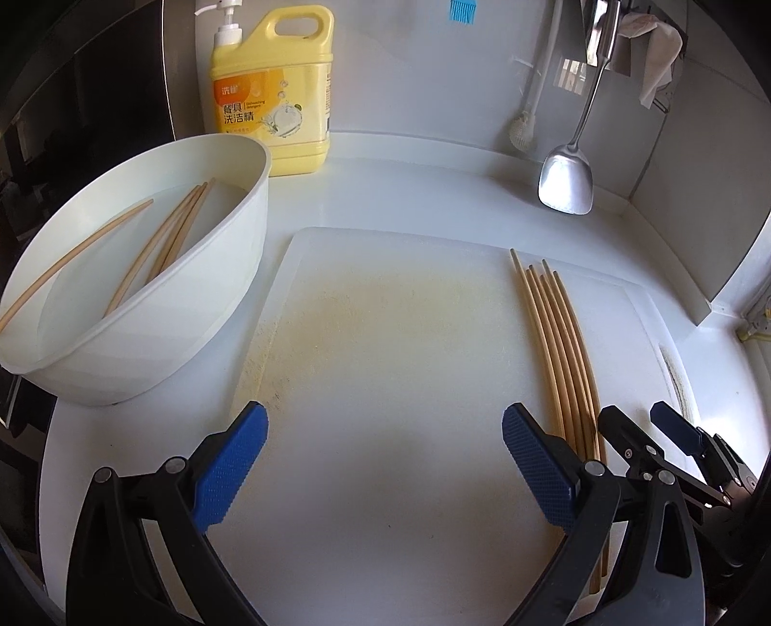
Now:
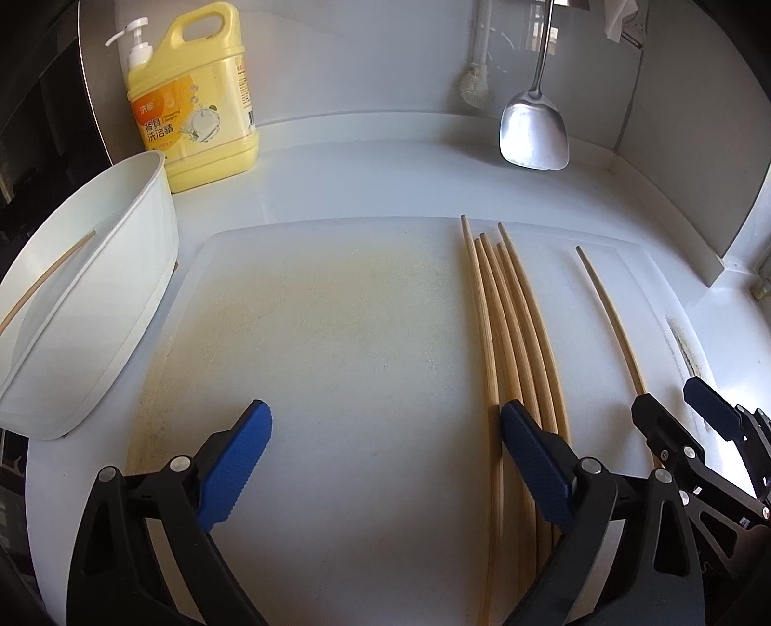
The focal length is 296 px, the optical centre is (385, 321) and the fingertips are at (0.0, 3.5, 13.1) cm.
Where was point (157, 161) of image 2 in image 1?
[261, 147]
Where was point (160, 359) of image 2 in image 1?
[266, 334]
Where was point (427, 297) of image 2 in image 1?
[487, 315]
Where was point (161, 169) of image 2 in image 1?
[267, 156]
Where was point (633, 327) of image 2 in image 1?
[632, 351]
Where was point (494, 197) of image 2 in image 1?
[530, 233]
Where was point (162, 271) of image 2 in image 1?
[259, 253]
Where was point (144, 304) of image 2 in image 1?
[244, 280]
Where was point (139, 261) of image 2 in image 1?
[253, 239]
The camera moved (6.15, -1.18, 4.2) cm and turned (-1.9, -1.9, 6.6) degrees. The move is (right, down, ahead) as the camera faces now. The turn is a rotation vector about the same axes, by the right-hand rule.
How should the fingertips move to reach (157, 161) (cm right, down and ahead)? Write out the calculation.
In image 1: (261, 147)
Lens distortion: too large to triangulate
Depth by eye ~ 16.4 cm
Right of the camera ~ -19.1 cm
Down from the camera ~ -13.4 cm
From the fingertips = (right, down, depth) - fingertips = (-19.1, -13.4, 16.4) - (0.0, 3.5, 13.1) = (-19.1, -16.9, 3.3) cm
Between the fingers? no
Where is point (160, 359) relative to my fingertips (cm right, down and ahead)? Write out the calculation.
In image 1: (266, 334)
Lens distortion: too large to triangulate
Depth by eye ~ 13.2 cm
Right of the camera ~ -12.9 cm
Down from the camera ~ 2.2 cm
From the fingertips = (right, down, depth) - fingertips = (-12.9, 2.2, 13.2) - (0.0, 3.5, 13.1) = (-12.9, -1.3, 0.1) cm
Between the fingers? no
